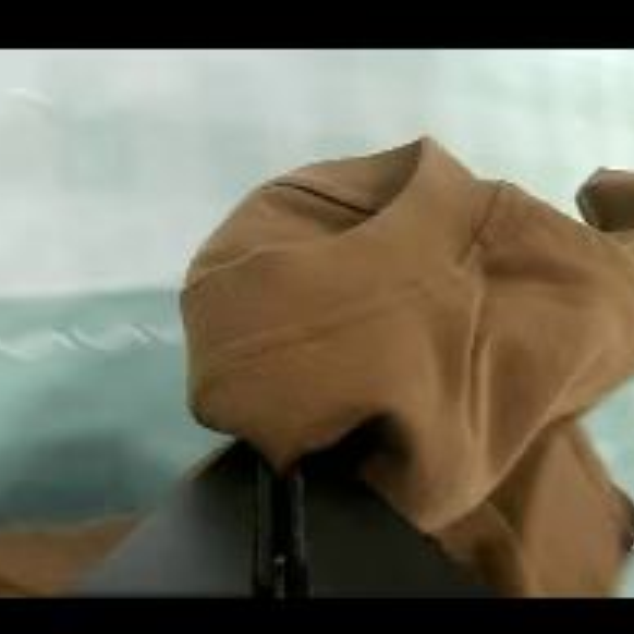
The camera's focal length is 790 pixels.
Prompt: Which one is closer to the lens, pixel (436,99) or pixel (76,485), in this image?
(a) pixel (436,99)
(b) pixel (76,485)
Response: (b)

Prompt: Given 40 inches, is pixel (253,73) nearer the camera than that?
(a) Yes
(b) No
Response: (a)

Prompt: What's the length of the vector from pixel (436,99) to pixel (17,194)?
(a) 5 inches
(b) 4 inches
(c) 11 inches
(d) 8 inches
Response: (c)

Prompt: Pixel (563,116) vs pixel (122,187): is the first one farther from the camera?
(a) No
(b) Yes
Response: (b)

Prompt: What's the camera depth reading for pixel (17,194)?
(a) 12 inches
(b) 6 inches
Response: (a)

Prompt: Work out how far pixel (66,439) is from the camera's viewpoint.
(a) 5 inches
(b) 7 inches
(c) 12 inches
Response: (c)

Prompt: How far is it from pixel (122,187) over to pixel (66,439)?
(a) 7 inches
(b) 4 inches
(c) 3 inches
Response: (b)

